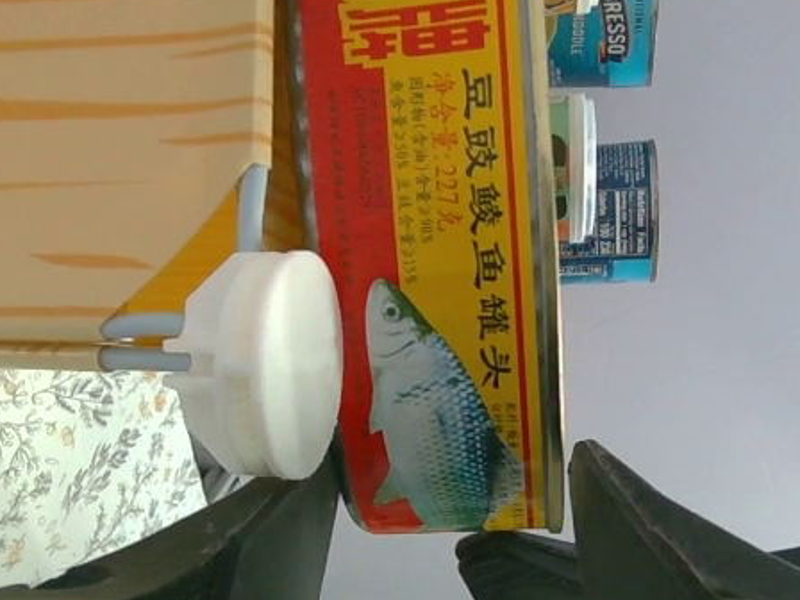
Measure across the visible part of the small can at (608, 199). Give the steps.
Actual span ~ 7.8 cm
Opposite edges: (608, 145), (608, 281)
Span in the image = 281 - 145 = 136 px
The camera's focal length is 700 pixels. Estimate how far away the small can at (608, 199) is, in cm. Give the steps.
Depth = focal length * actual span / span in the image = 700 * 7.8 / 136 = 40.1 cm
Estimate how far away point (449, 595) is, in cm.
79.8
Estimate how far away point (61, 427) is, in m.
0.503
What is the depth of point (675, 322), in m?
0.616
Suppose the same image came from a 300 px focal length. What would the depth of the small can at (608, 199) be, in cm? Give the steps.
Depth = focal length * actual span / span in the image = 300 * 7.8 / 136 = 17.2 cm
